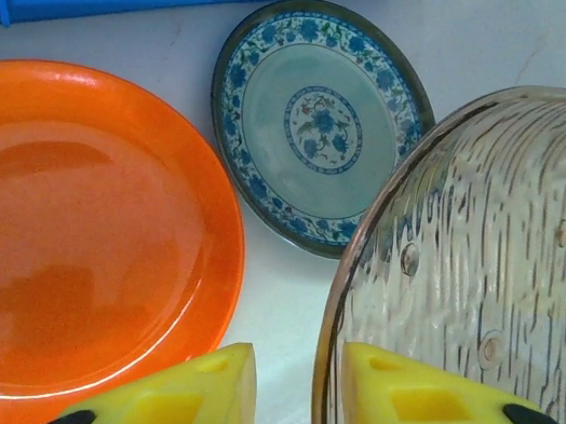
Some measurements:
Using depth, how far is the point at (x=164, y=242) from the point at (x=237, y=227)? Approximately 3.4 cm.
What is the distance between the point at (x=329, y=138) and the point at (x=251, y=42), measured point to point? Straight line: 6.9 cm.
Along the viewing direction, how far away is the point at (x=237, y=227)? The point at (x=237, y=227) sits about 19.9 cm away.
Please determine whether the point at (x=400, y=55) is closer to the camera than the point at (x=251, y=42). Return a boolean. false
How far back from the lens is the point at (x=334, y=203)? Roughly 24.2 cm from the viewpoint.
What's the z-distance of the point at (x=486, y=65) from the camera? Estimated at 34.0 cm.
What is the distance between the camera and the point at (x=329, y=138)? About 24.9 cm from the camera.
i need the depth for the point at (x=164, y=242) That's 19.5 cm.
